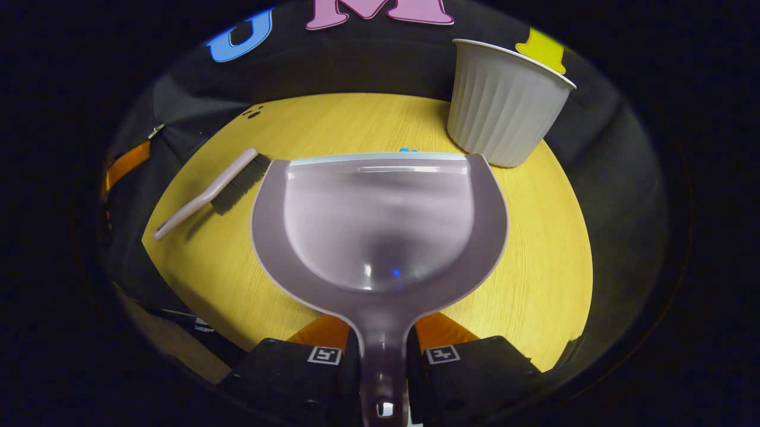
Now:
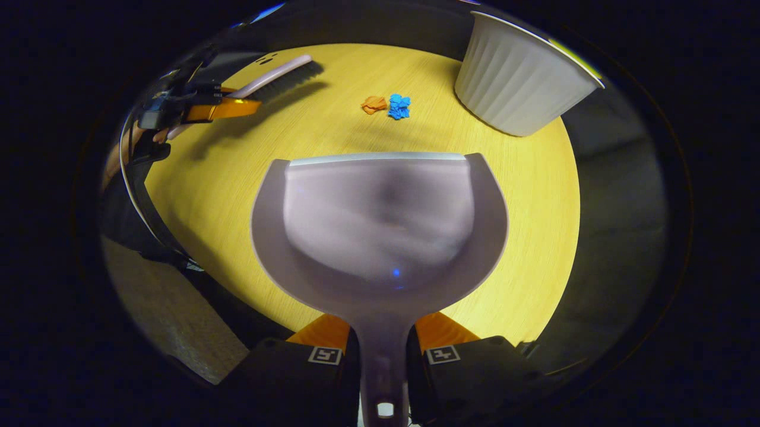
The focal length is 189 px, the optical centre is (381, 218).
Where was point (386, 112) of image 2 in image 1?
hidden
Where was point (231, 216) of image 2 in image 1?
[248, 287]
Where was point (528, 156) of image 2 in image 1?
[527, 182]
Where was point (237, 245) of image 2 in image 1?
[262, 318]
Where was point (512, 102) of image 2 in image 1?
[505, 135]
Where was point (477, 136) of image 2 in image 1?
hidden
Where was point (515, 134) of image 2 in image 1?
[511, 165]
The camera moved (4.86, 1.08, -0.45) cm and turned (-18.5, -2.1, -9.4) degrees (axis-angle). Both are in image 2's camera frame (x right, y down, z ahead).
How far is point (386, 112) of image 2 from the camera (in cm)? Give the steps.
Same point in image 1: hidden, so can't triangulate
Estimated depth ≈ 26.4 cm
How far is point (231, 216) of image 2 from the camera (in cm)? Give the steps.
Same point in image 1: (248, 287)
Lens distortion: too large to triangulate
Estimated depth ≈ 22.3 cm
